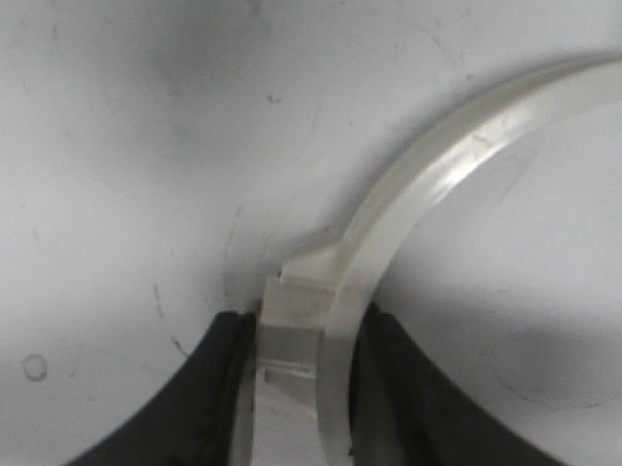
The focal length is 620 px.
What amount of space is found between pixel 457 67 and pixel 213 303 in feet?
0.223

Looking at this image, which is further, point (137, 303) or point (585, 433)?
point (585, 433)

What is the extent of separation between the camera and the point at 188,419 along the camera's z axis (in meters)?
0.082

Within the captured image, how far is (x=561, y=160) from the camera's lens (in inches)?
5.10

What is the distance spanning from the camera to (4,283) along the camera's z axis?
0.397ft

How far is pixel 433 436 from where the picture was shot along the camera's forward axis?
0.255 ft

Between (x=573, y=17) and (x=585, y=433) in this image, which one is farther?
(x=585, y=433)

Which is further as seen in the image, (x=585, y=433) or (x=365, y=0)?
(x=585, y=433)

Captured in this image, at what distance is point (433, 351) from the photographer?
0.137 metres

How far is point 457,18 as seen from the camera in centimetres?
12.0

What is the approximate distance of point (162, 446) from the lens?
75 millimetres

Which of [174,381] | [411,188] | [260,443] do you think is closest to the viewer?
[174,381]

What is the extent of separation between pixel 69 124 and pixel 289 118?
0.041 meters

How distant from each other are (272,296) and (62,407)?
0.163ft

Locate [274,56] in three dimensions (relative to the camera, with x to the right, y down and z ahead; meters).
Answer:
(-0.007, -0.034, 0.117)

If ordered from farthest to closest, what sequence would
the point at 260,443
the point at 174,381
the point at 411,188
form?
the point at 260,443 > the point at 411,188 > the point at 174,381

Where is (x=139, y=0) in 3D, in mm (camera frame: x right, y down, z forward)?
(-31, -42, 111)

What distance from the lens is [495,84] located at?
0.124 meters

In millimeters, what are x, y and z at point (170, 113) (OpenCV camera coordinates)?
(-27, -23, 117)

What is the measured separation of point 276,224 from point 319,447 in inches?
2.03

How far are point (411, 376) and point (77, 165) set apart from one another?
72 mm

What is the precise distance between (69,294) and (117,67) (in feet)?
0.148

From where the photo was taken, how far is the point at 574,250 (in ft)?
0.443
